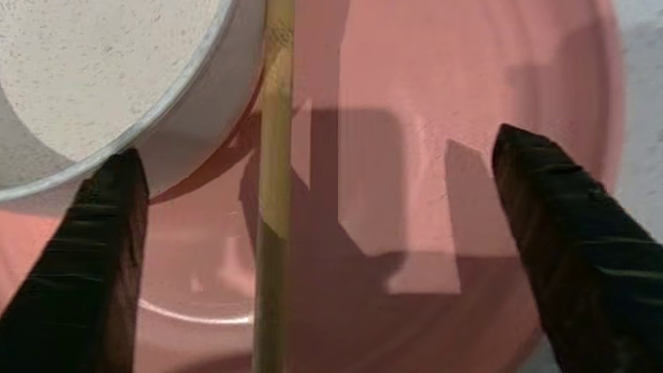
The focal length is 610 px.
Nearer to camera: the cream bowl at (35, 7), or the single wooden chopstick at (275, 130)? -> single wooden chopstick
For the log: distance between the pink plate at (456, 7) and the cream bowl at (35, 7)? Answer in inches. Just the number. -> 5.1
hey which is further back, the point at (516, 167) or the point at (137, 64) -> point at (137, 64)
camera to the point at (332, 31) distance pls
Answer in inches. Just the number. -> 7.0
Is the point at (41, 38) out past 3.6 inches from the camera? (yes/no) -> Yes.
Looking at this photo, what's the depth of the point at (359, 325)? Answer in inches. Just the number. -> 6.3
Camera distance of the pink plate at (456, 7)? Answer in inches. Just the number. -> 6.8
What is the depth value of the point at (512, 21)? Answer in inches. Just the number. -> 6.7
